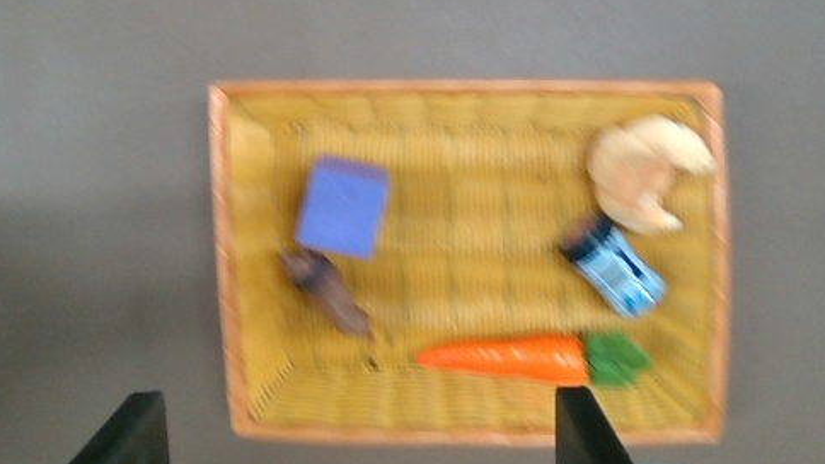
With the gripper camera fixed, should the orange carrot be shifted right or left to centre it horizontally? left
Using the yellow tray at (481, 156) as the anchor, which vertical direction in the image is the orange carrot? Answer up or down. down
At a 24 centimetres opening, is the yellow tray at (481, 156) too wide for the gripper fingers? True or false? True
